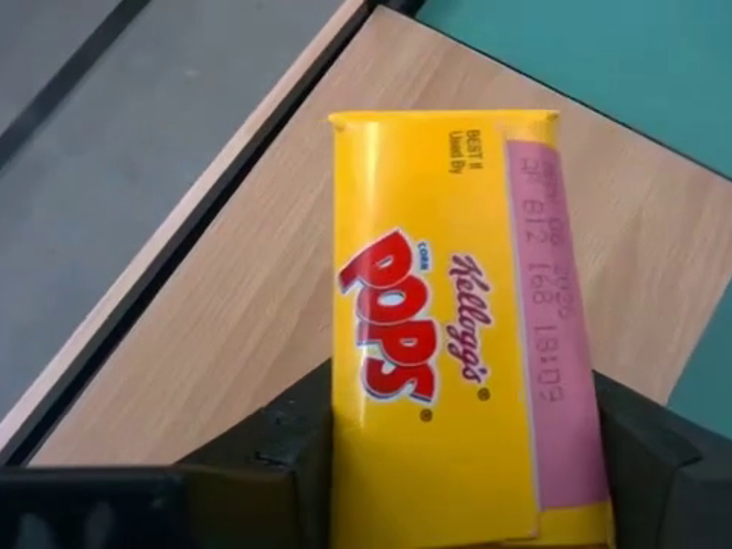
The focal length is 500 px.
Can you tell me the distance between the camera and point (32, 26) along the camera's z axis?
1556 mm

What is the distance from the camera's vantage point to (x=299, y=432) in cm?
6.7

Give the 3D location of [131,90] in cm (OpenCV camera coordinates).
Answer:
(-65.9, -52.0, 144.9)

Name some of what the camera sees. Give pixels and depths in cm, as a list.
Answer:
- pink strip (575, 435): 6.9 cm

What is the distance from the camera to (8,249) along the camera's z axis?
1373 millimetres

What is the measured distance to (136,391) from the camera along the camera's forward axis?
0.212 m

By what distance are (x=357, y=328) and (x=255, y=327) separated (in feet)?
0.469

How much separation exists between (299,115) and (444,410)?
19.5 centimetres

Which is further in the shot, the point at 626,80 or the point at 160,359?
the point at 626,80

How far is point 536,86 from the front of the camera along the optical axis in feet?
0.719

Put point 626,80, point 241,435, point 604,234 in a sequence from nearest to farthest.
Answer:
1. point 241,435
2. point 604,234
3. point 626,80

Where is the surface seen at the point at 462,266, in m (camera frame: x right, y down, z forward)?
(0.015, -0.001, 0.077)

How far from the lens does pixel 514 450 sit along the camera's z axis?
0.068 meters

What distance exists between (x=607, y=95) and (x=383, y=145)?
0.767 ft

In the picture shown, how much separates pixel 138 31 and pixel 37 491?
1.755m

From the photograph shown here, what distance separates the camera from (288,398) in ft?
0.258

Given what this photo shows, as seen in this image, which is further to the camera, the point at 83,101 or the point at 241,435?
the point at 83,101

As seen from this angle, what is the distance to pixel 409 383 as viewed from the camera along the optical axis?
72mm
